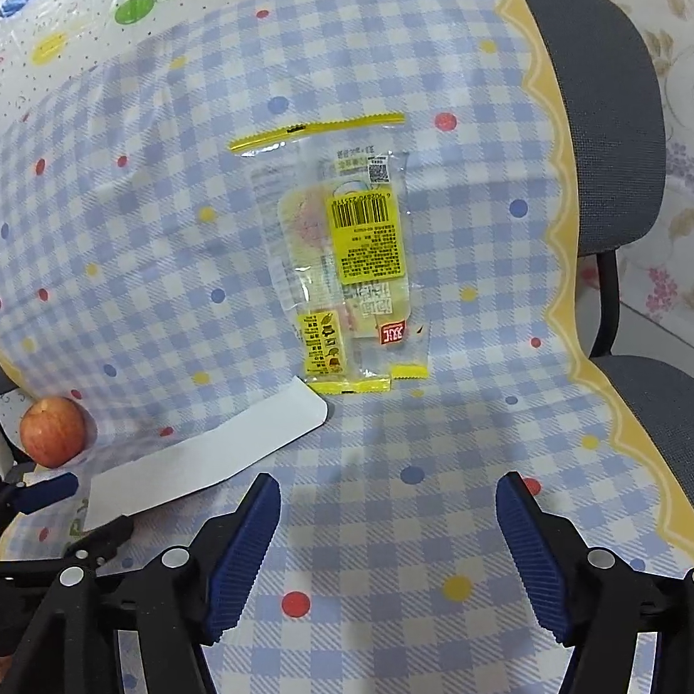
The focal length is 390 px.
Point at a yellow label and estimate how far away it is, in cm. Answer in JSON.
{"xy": [366, 237], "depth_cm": 26.1}
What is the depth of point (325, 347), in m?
0.29
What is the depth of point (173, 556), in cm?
7.3
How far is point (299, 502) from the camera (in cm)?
22.7
